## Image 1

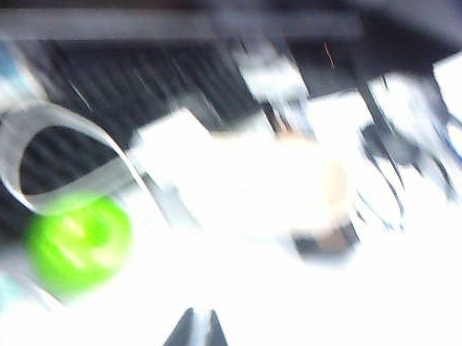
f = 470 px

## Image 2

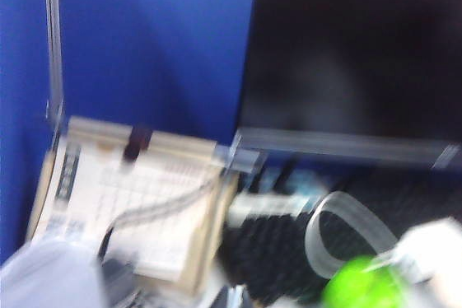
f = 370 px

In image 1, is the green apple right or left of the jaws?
left
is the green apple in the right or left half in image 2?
right
